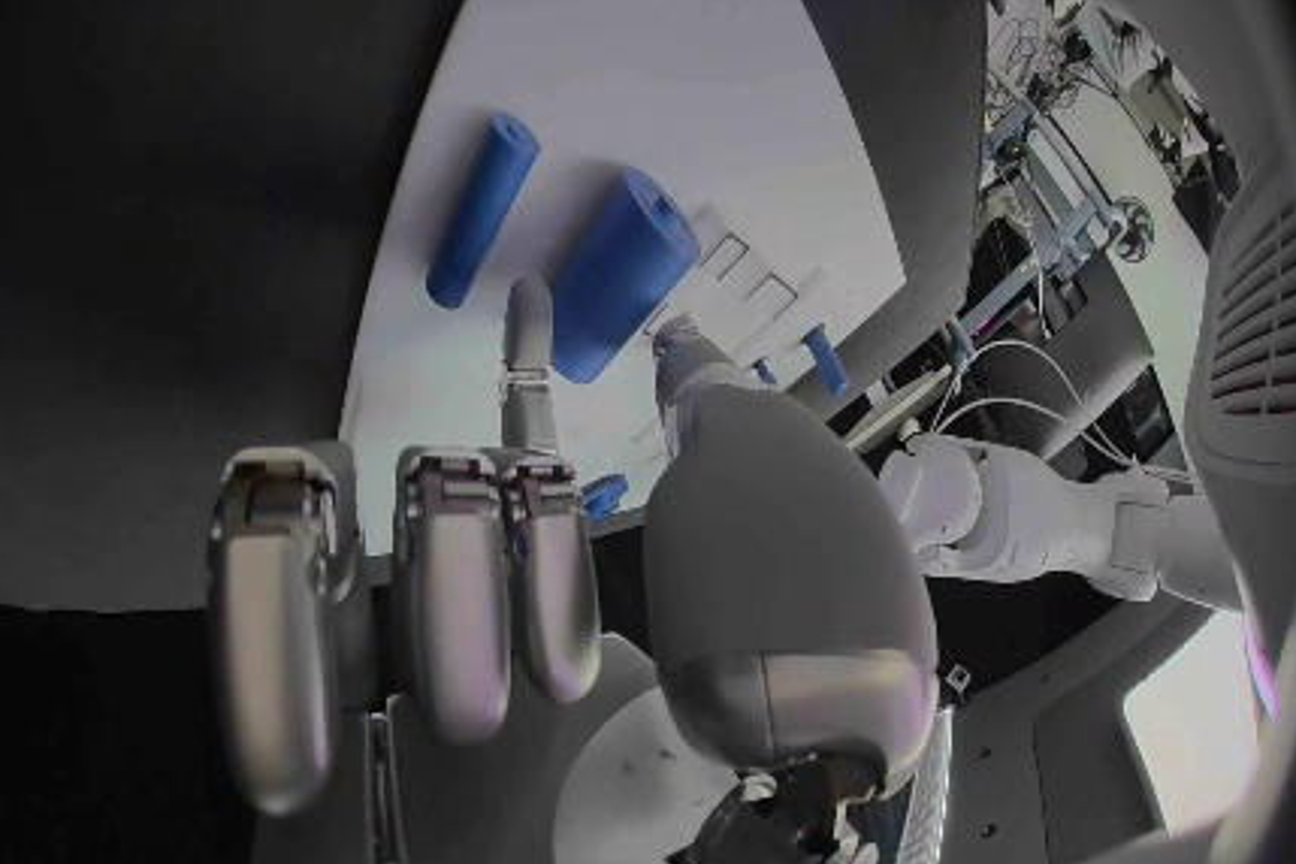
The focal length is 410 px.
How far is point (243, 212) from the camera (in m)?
0.082
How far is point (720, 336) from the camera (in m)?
0.199
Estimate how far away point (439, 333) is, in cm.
14.7
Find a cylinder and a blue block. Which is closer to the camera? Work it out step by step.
Cylinder: pixel (481, 206), depth ≈ 9.9 cm
Blue block: pixel (617, 267), depth ≈ 12.1 cm
Depths: 9.9 < 12.1
Closer: cylinder
